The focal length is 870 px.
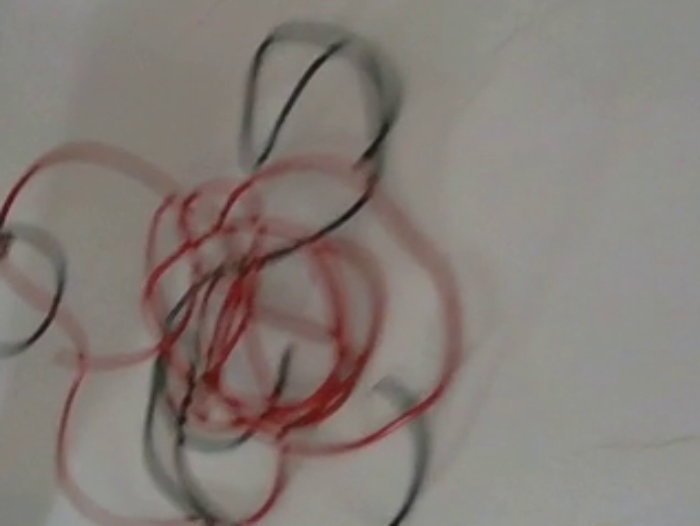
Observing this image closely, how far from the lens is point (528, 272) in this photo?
0.345 meters

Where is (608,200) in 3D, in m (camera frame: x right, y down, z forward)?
(0.094, -0.023, 0.330)

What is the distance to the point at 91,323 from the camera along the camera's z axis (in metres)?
0.487

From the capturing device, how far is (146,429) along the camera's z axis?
1.494 feet

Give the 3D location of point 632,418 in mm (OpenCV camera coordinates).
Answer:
(99, 55, 319)

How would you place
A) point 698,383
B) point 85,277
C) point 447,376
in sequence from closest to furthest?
point 698,383 → point 447,376 → point 85,277

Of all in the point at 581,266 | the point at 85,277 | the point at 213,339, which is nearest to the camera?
the point at 581,266

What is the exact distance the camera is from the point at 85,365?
0.488m

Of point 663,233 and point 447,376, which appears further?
point 447,376

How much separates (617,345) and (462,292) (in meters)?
0.064

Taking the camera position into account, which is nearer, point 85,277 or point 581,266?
point 581,266

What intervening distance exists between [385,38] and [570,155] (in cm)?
10.4

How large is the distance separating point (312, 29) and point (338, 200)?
85mm

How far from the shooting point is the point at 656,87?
12.74 inches

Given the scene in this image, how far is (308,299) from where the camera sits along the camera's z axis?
402 millimetres

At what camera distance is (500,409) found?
1.137ft

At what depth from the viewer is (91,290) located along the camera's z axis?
0.490 meters

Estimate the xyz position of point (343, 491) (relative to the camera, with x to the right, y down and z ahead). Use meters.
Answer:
(-0.003, 0.100, 0.383)

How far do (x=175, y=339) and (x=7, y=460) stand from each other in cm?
16.5

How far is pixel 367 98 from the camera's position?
0.394 metres

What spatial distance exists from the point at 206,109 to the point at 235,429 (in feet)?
0.543

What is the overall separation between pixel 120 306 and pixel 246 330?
0.310 feet

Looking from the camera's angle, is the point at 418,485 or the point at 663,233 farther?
the point at 418,485
